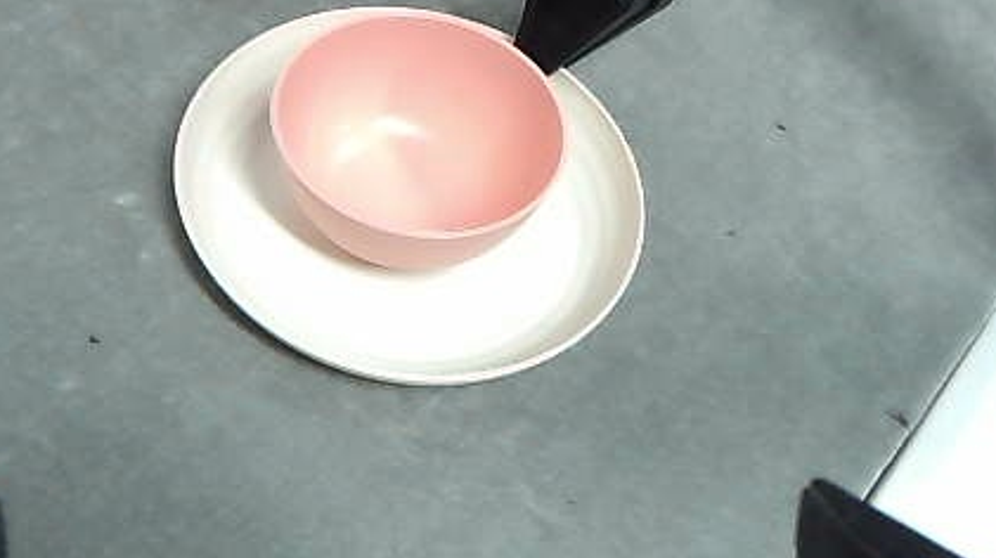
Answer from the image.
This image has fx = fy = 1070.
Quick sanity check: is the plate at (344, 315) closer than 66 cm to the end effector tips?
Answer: Yes
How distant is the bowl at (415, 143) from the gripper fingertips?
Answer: Distance is 37.3 cm.
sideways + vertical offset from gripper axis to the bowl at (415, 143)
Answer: You'd move 0.3 cm right and 5.0 cm down.
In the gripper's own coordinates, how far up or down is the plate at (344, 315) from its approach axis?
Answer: It's 10.1 cm down in the gripper's frame.
